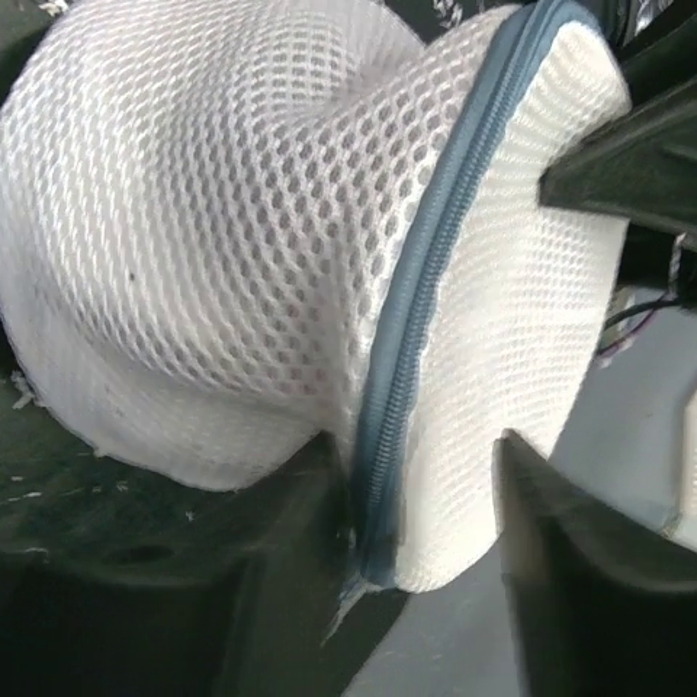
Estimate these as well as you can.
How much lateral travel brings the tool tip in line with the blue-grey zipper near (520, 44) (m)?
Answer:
Right by 0.021 m.
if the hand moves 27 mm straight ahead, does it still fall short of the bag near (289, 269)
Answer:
No.
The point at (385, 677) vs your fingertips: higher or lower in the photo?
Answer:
Lower.
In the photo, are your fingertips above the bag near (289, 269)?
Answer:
No.
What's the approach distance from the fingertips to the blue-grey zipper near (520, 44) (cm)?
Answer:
5.3 cm.
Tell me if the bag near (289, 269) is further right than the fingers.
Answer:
No.
